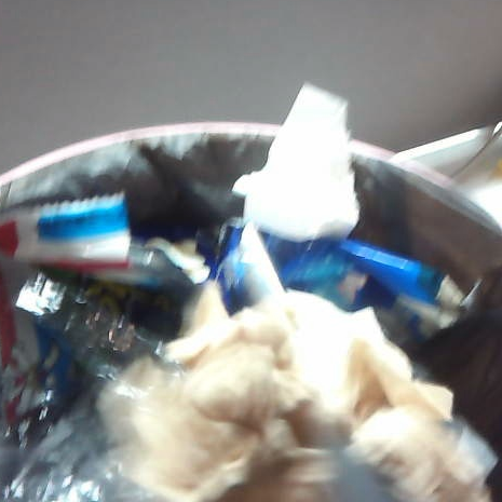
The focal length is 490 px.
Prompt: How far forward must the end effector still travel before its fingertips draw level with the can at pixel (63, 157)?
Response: around 15.6 centimeters

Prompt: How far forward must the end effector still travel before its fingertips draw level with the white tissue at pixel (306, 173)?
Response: around 15.8 centimeters

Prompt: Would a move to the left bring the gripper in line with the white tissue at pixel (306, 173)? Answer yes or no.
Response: no

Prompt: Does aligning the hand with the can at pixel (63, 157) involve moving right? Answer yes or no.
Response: no

